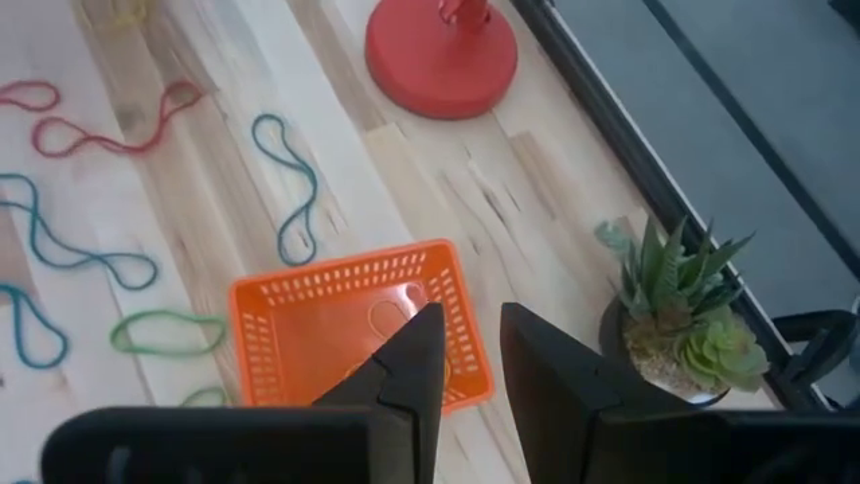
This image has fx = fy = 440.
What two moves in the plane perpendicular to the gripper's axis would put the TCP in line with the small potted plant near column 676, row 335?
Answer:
right: 0.153 m, down: 0.103 m
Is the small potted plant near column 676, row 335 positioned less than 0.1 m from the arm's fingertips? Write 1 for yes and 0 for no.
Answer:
0
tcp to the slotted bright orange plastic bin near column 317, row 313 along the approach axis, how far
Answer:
0.199 m
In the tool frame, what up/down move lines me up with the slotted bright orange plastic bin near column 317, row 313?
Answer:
down: 0.111 m
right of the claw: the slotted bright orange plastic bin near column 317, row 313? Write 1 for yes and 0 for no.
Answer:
0
